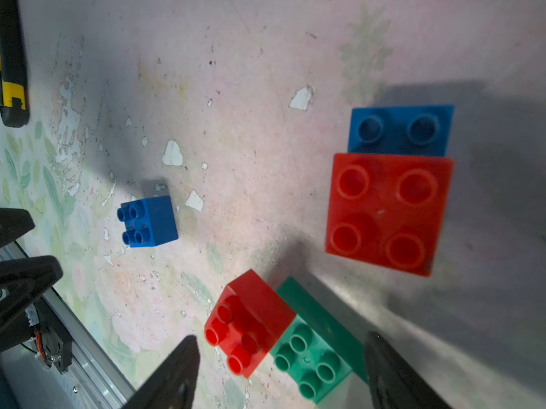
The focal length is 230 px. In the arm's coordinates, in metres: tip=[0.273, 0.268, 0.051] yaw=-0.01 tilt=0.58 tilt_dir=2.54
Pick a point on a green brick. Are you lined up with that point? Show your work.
Green brick: pixel (303, 354)
Going straight down, the gripper lands at: (286, 326)
Error right in the image ≈ 0.004 m
Error up in the image ≈ -0.019 m
Image right, in the arm's axes = (cos(yaw), sin(yaw)) = (cos(-0.01), sin(-0.01)) = (1.000, -0.010)
Image up, in the arm's axes = (-sin(yaw), cos(yaw)) = (0.010, 1.000)
Move = error right × image right + error up × image up = 0.004 × (1.000, -0.010) + (-0.019) × (0.010, 1.000) = (0.004, -0.019) m
Target = tip + move = (0.273, 0.268) + (0.004, -0.019) = (0.277, 0.249) m
Length of the move = √(0.004² + (-0.019)²) = 0.019 m
Lined up (within 0.02 m)? 0.019 < 0.02, so yes
